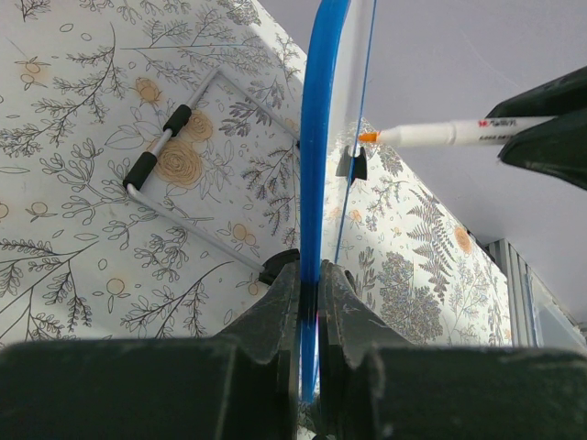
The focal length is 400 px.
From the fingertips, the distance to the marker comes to 7.8 cm.
